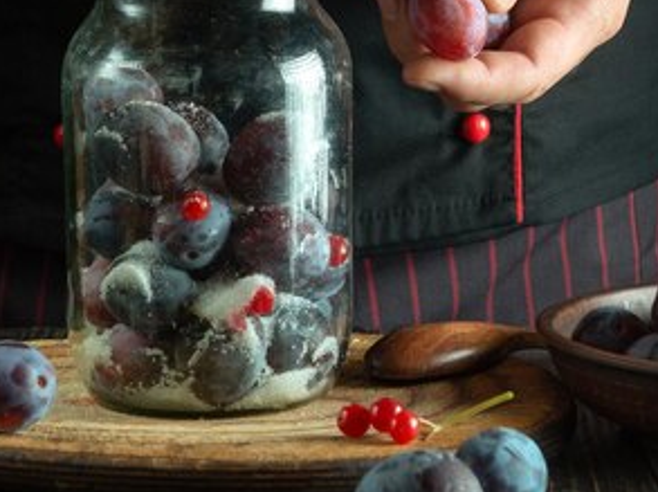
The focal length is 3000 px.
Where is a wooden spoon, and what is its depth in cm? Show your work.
Position in the image: (445, 349)
Opposite edges: (364, 360), (540, 335)
Apparent size = √((540 − 364)² + (360 − 335)²) = 178 px
Actual size ≈ 7.4 cm
Depth = focal length × actual size / apparent size = 3000 × 7.4 / 178 = 124.7 cm
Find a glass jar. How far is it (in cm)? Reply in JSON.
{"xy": [207, 176], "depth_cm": 121.6}
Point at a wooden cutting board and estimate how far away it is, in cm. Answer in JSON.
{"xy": [169, 443], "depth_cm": 116.1}
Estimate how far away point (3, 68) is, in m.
1.507
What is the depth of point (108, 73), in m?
1.254
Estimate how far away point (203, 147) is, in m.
1.217
